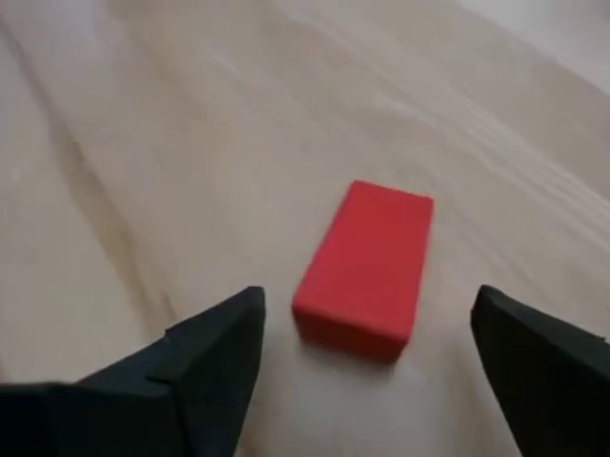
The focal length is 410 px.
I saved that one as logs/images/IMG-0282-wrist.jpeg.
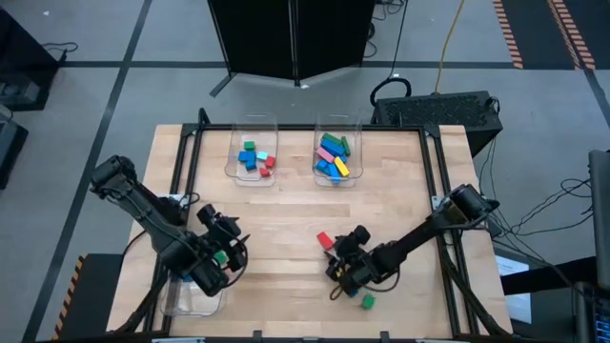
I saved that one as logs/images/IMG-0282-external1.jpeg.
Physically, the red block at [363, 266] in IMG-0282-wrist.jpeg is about 5.3 centimetres in length.
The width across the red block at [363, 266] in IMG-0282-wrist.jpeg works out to 3.0 centimetres.
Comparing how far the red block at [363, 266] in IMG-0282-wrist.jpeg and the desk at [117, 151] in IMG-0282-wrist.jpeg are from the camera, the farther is the desk.
